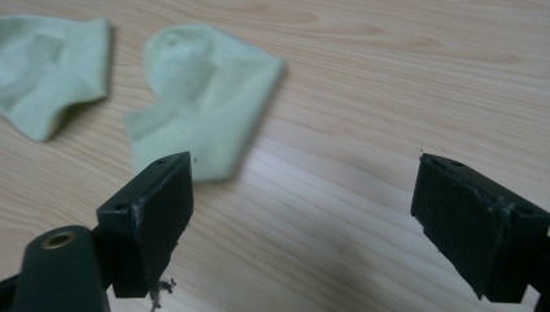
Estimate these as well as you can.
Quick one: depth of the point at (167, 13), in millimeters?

235

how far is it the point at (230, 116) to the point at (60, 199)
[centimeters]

11

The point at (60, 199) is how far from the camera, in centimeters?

16

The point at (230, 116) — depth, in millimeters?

174

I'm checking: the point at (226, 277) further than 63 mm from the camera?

Yes.

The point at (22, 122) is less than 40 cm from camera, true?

Yes.

